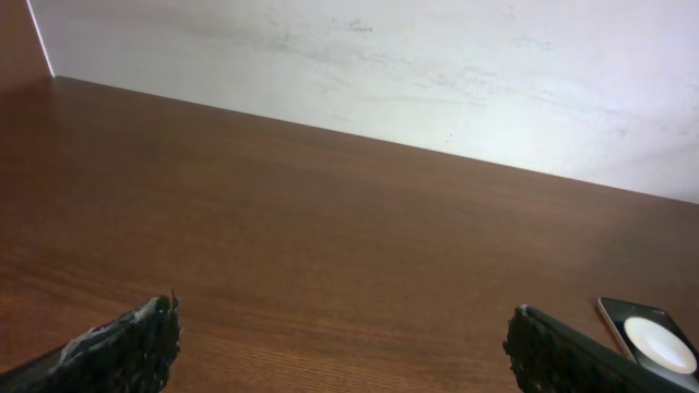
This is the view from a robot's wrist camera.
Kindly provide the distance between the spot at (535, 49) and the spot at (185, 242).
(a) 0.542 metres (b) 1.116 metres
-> a
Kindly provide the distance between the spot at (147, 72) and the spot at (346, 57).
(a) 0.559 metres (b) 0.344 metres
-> b
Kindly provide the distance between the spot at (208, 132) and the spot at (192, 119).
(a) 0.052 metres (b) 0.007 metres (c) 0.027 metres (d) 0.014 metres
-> a
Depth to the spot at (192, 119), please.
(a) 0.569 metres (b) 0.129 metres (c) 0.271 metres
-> a
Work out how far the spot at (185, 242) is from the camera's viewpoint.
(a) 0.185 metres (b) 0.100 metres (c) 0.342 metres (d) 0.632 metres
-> c
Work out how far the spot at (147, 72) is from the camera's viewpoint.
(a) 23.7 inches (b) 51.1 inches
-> a
